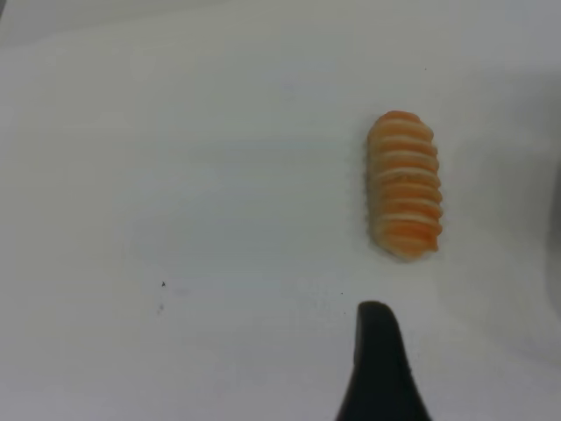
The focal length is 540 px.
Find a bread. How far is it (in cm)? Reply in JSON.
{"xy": [403, 194], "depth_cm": 46.6}
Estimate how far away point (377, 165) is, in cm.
49.4
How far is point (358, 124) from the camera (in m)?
0.549
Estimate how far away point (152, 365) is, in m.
0.433
